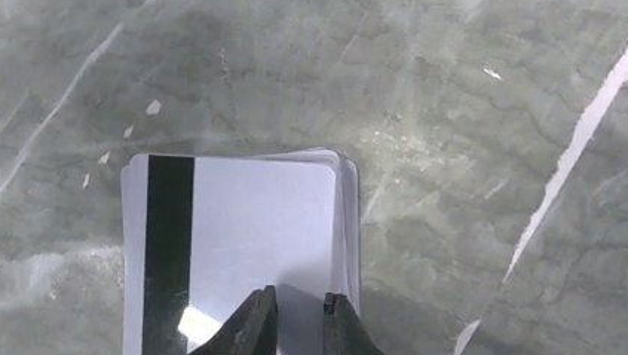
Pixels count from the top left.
Taking the surface at x=466, y=58 as the reference, the surface at x=131, y=66 is farther away by 0.027 meters.
The surface at x=210, y=327 is at a depth of 0.157 meters.
The picture puts the surface at x=227, y=300 at a depth of 0.156 meters.
The camera is separated from the surface at x=300, y=220 by 0.151 meters.
Measured in 3D, the distance from the surface at x=227, y=300 to the surface at x=131, y=66 is 0.071 meters.
Taking depth into account, the surface at x=300, y=220 and the surface at x=284, y=262 are 0.011 meters apart.
From the lens, the surface at x=284, y=262 is about 0.152 meters away.
The estimated depth of the surface at x=361, y=253 from the camera is 0.159 meters.
